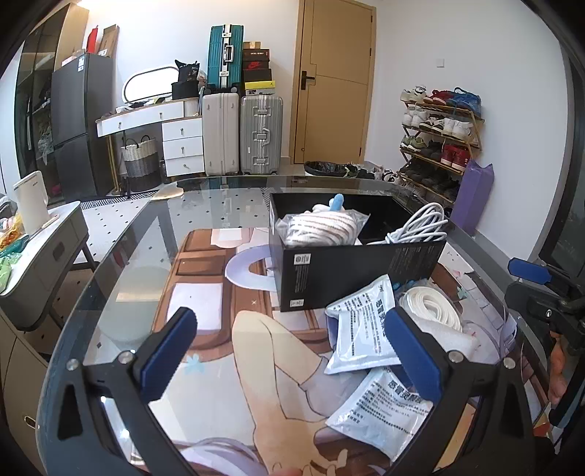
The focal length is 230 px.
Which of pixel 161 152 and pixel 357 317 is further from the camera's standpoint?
pixel 161 152

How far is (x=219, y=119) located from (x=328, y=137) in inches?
51.59

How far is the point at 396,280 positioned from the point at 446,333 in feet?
0.289

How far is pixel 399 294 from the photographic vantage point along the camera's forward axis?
21.7 centimetres

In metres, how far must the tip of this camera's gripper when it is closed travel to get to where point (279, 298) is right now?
0.084

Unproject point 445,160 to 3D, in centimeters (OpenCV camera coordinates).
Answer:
(108.4, -58.5, 122.8)

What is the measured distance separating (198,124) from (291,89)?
3.481 feet

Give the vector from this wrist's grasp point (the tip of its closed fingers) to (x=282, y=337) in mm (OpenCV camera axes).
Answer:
(-8, 49, 58)

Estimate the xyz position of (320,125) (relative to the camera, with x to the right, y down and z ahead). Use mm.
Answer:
(325, -1316, 2248)

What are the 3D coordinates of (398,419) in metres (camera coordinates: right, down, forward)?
(0.080, 0.131, 0.115)

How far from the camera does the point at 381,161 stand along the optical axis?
90.10 inches

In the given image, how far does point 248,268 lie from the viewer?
0.865ft

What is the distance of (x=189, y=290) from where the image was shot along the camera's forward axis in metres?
0.224

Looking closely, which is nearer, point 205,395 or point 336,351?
point 205,395

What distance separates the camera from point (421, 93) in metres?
1.234

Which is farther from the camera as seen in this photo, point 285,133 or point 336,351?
point 285,133

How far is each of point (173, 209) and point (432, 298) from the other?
0.449 meters

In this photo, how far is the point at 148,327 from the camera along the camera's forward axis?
6.91 inches

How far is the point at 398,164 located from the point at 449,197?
0.901m

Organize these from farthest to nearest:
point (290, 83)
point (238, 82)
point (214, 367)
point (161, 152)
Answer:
point (290, 83)
point (161, 152)
point (238, 82)
point (214, 367)

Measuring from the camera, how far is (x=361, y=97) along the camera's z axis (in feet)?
6.998

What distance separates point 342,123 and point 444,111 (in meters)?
1.346

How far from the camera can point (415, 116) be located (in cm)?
133.7

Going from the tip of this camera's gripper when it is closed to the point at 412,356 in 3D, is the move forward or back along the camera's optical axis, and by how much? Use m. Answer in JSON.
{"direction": "back", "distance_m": 0.054}

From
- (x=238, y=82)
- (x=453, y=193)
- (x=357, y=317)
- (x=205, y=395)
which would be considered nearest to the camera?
(x=205, y=395)

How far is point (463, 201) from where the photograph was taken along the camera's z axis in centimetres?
113.0

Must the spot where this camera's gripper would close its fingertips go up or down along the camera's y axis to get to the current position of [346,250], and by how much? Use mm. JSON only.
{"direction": "up", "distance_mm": 29}
